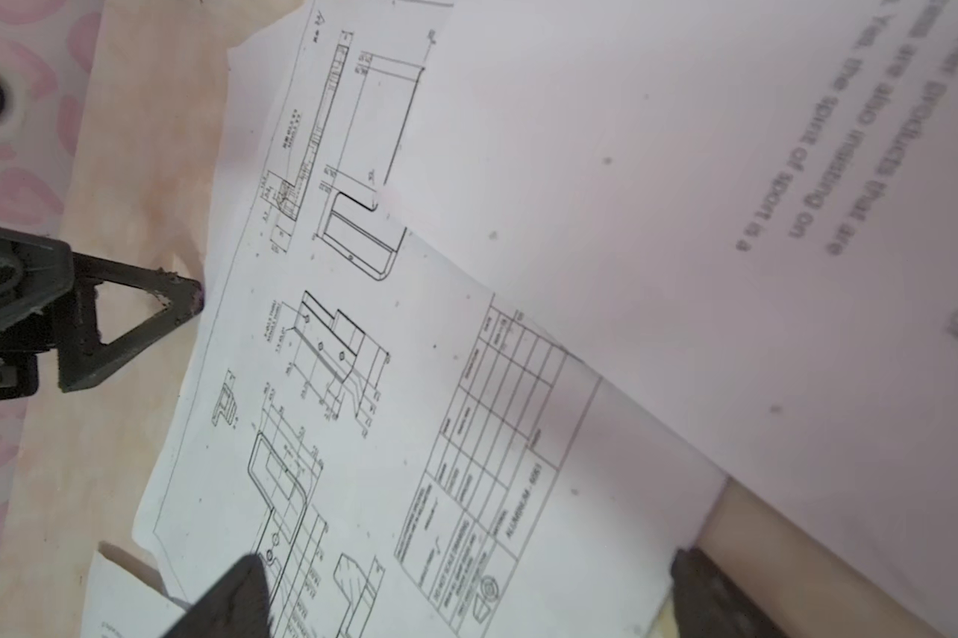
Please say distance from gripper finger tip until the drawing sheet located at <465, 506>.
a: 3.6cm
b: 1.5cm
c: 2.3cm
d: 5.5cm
a
